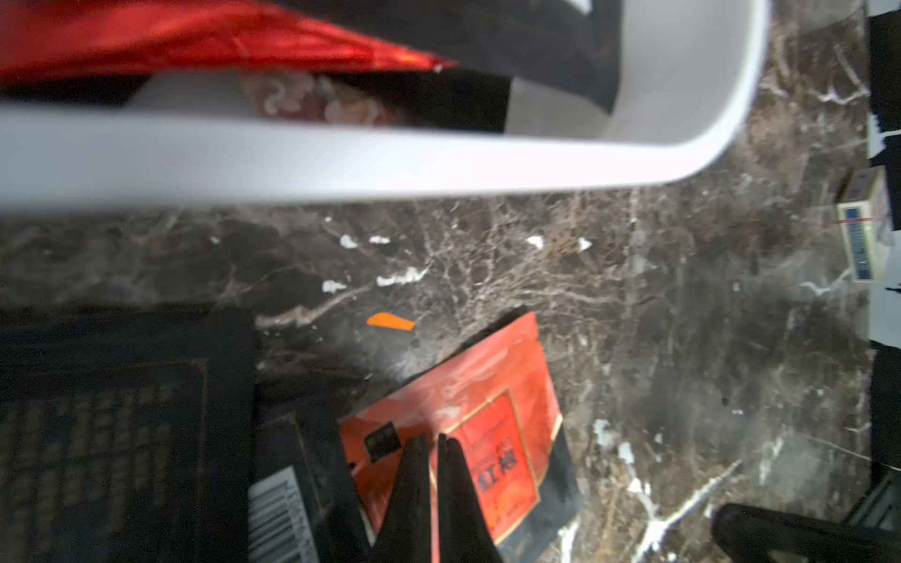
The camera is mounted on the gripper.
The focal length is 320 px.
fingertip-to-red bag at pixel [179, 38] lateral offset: 45 mm left
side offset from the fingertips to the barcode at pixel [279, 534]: 40 mm left
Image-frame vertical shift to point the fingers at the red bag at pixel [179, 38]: Up
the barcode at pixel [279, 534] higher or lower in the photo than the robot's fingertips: Lower
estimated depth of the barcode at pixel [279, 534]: 78 mm
